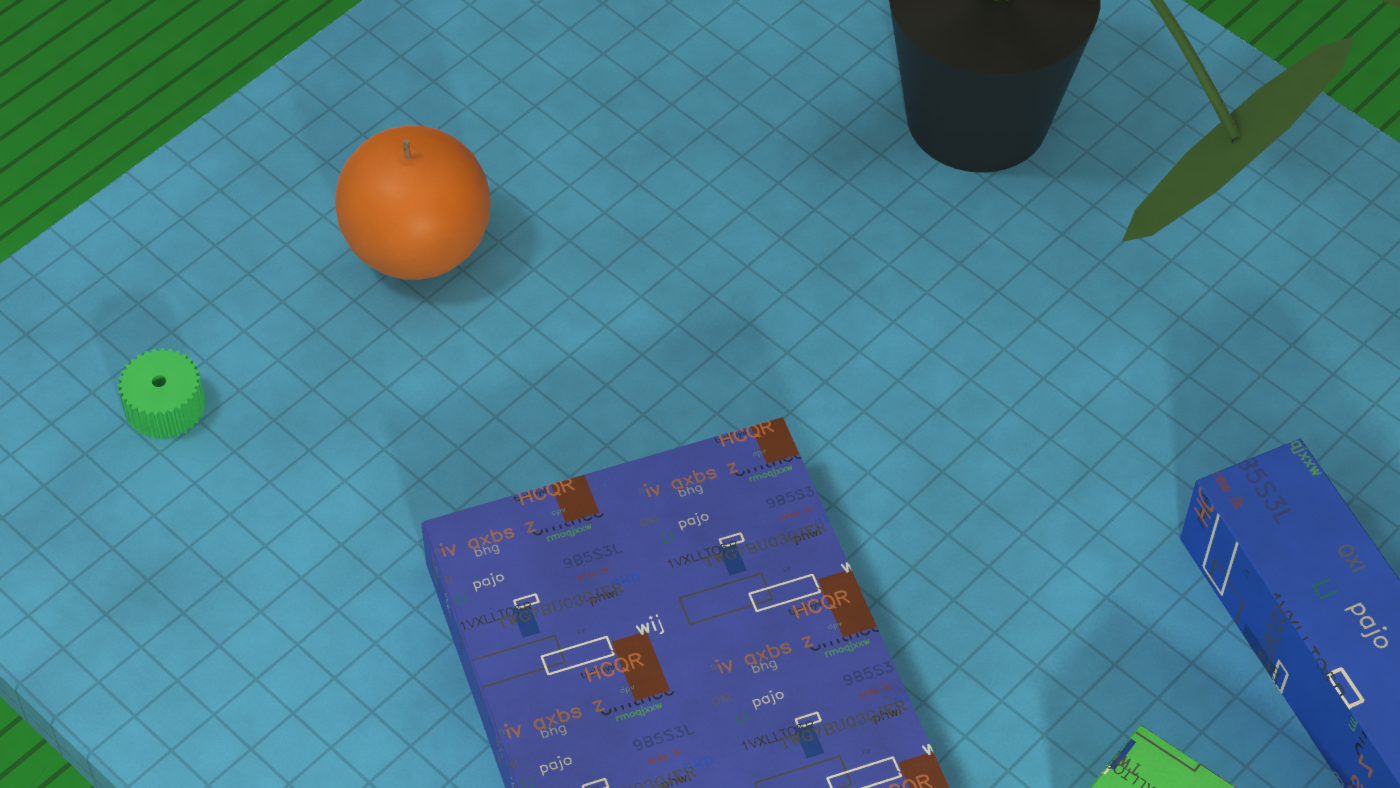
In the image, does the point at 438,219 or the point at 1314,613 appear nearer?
the point at 1314,613

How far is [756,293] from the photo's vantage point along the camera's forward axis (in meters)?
1.250

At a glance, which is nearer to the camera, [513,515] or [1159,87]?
[513,515]

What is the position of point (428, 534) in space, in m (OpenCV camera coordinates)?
(-0.106, 0.055, 1.142)

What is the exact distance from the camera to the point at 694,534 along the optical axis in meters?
1.143

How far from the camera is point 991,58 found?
4.000ft

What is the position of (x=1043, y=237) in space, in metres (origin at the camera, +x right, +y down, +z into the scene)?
(0.149, -0.068, 1.269)

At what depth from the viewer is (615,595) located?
112.7cm

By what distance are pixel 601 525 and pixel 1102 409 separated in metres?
0.223

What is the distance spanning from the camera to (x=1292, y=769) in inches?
44.19

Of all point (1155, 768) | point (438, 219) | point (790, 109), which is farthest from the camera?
point (790, 109)

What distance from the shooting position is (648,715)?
43.19 inches

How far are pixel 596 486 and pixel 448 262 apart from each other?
0.435 feet

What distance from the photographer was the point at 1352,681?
1093mm

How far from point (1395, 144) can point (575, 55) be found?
36.9cm

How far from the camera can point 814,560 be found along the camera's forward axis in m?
1.137

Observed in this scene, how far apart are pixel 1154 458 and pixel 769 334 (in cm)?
16.9

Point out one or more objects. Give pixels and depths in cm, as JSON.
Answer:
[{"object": "gear", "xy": [161, 393], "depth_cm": 119.5}]
